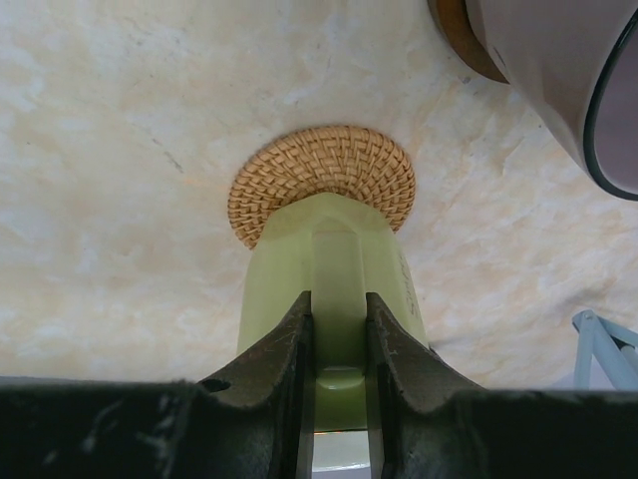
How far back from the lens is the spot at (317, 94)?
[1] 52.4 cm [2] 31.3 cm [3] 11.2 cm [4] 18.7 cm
4
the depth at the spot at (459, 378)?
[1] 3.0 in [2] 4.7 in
1
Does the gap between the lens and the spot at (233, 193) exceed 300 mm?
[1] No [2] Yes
1
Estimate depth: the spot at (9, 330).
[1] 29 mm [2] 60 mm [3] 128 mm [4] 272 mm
4
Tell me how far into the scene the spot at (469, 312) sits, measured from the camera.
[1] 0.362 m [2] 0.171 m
1
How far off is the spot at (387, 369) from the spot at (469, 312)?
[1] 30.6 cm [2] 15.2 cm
1
